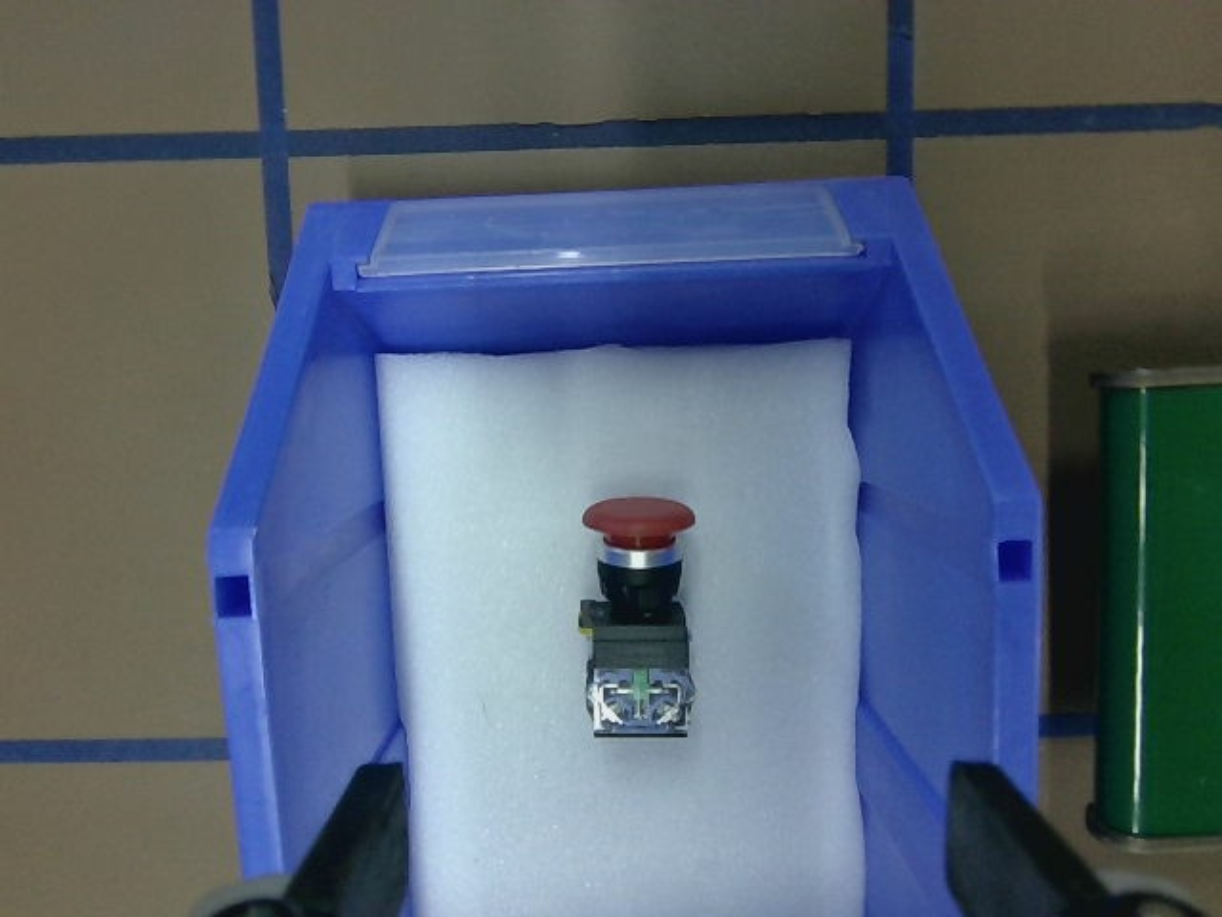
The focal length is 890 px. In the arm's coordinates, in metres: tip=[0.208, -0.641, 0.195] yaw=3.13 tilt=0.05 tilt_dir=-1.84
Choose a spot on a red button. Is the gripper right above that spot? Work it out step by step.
Red button: at (634, 524)
Going straight down, the gripper lands at: (651, 606)
Gap right in the image ≈ -0.005 m
Gap up in the image ≈ 0.029 m
Image right, in the arm's axes = (cos(yaw), sin(yaw)) = (cos(3.13), sin(3.13)) = (-1.000, 0.012)
Image up, in the arm's axes = (-sin(yaw), cos(yaw)) = (-0.012, -1.000)
Move = gap right × image right + gap up × image up = -0.005 × (-1.000, 0.012) + 0.029 × (-0.012, -1.000) = (0.005, -0.029) m
New position = tip + move = (0.208, -0.641) + (0.005, -0.029) = (0.213, -0.670) m
Distance to move = √(0.005² + (-0.029)²) = 0.029 m
Lined up (within 0.02 m)? 0.029 ≥ 0.02, so no
